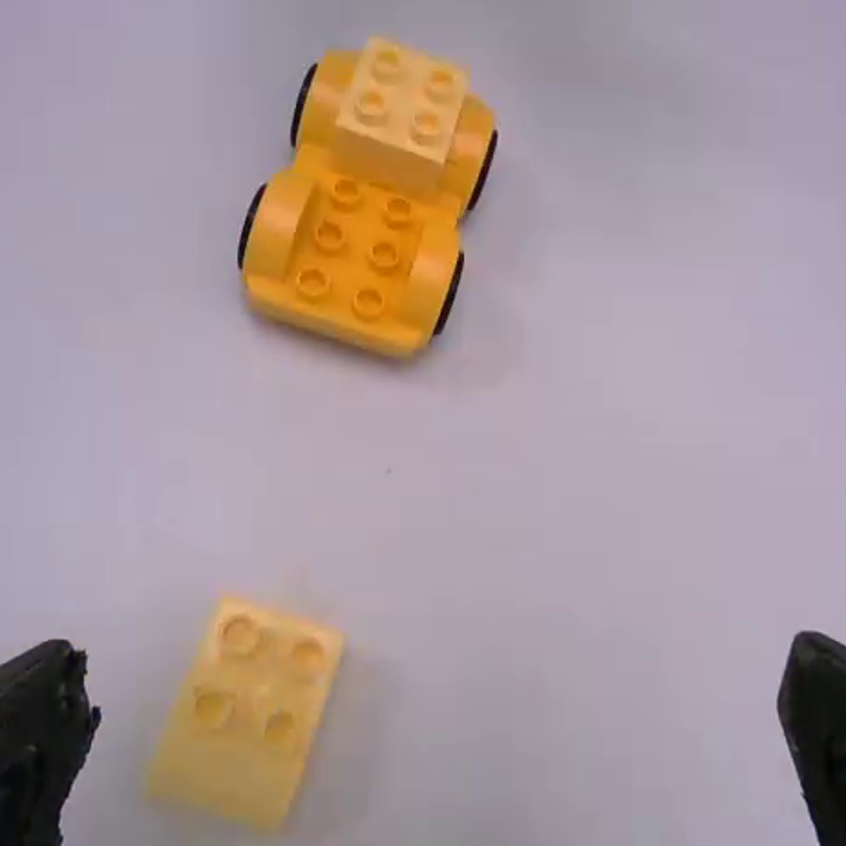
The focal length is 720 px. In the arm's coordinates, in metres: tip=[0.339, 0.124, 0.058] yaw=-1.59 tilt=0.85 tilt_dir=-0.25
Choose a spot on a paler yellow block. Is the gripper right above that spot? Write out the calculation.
Paler yellow block: at (242, 726)
Going straight down, the gripper lands at: (340, 685)
Error right in the picture ~ -0.023 m
Error up in the picture ~ -0.008 m
Picture right, in the arm's axes = (cos(yaw), sin(yaw)) = (cos(-1.59), sin(-1.59)) = (-0.019, -1.000)
Picture up, in the arm's axes = (-sin(yaw), cos(yaw)) = (1.000, -0.019)
Move = error right * picture right + error up * picture up = -0.023 * (-0.019, -1.000) + (-0.008) * (1.000, -0.019) = (-0.008, 0.023) m
Goal = tip + move = (0.339, 0.124) + (-0.008, 0.023) = (0.331, 0.147) m
Length of the move = sqrt((-0.008)**2 + 0.023**2) = 0.024 m
Lined up (within 0.02 m)? 0.024 >= 0.02, so no
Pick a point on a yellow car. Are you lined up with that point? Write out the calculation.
Yellow car: at (348, 253)
Going straight down, the gripper lands at: (340, 685)
Error right in the picture ~ -0.005 m
Error up in the picture ~ 0.113 m
Picture right, in the arm's axes = (cos(yaw), sin(yaw)) = (cos(-1.59), sin(-1.59)) = (-0.019, -1.000)
Picture up, in the arm's axes = (-sin(yaw), cos(yaw)) = (1.000, -0.019)
Move = error right * picture right + error up * picture up = -0.005 * (-0.019, -1.000) + 0.113 * (1.000, -0.019) = (0.113, 0.003) m
Goal = tip + move = (0.339, 0.124) + (0.113, 0.003) = (0.452, 0.127) m
Length of the move = sqrt(0.113**2 + 0.003**2) = 0.113 m
Lined up (within 0.02 m)? 0.113 >= 0.02, so no
